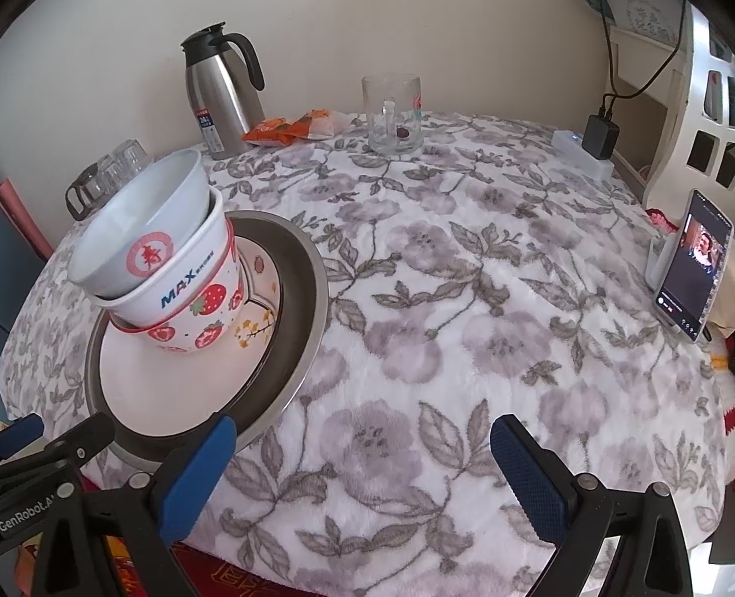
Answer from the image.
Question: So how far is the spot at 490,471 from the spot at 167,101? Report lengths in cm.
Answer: Close to 91.2 centimetres.

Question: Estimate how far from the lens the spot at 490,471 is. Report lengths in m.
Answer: It's about 0.168 metres away.

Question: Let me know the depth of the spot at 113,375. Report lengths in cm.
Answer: Roughly 18.1 centimetres from the viewpoint.

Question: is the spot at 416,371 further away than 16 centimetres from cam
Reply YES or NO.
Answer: YES

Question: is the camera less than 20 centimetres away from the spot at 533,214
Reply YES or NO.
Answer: NO

